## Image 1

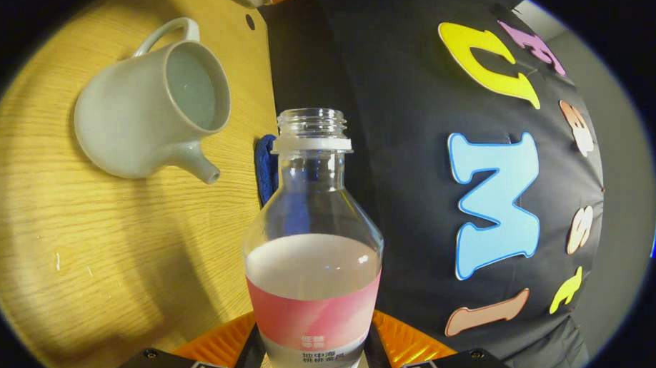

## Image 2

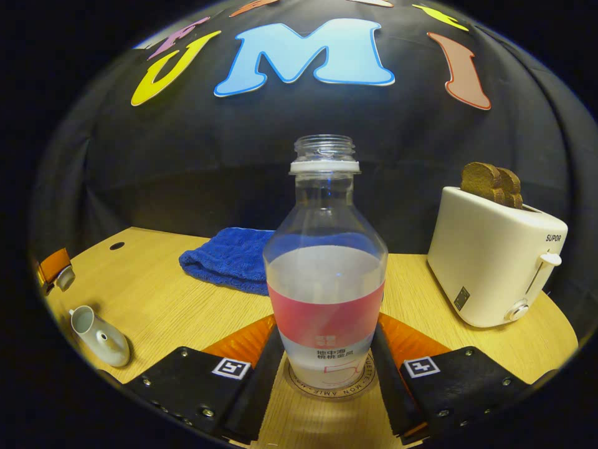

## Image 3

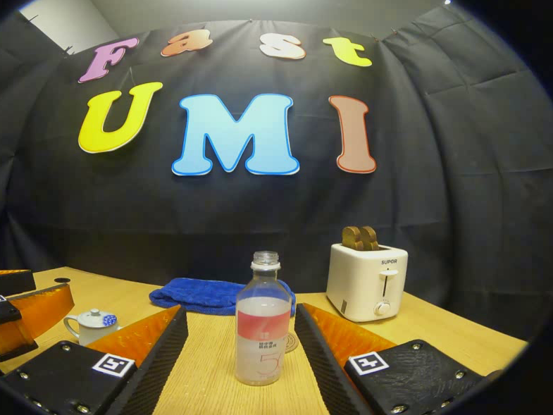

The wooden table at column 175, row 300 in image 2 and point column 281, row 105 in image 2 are 404 mm apart.
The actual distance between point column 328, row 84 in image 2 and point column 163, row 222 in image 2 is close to 554 mm.
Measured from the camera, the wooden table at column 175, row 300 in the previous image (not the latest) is 232 mm away.
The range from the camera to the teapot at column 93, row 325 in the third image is 166 mm.
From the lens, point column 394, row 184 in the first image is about 443 mm away.
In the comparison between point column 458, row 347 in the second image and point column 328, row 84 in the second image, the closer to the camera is point column 458, row 347 in the second image.
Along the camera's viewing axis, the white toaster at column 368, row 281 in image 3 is 374 mm out.
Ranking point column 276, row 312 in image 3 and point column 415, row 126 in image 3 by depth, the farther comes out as point column 415, row 126 in image 3.
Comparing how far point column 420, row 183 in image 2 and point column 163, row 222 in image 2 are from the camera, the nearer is point column 420, row 183 in image 2.
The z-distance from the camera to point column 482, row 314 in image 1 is 455 mm.
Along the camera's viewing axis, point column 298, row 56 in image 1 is 456 mm out.
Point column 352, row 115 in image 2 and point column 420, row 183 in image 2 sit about 189 mm from each other.
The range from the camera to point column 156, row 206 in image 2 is 452 mm.
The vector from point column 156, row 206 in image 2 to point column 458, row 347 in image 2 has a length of 698 mm.
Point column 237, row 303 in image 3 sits 211 mm from the camera.
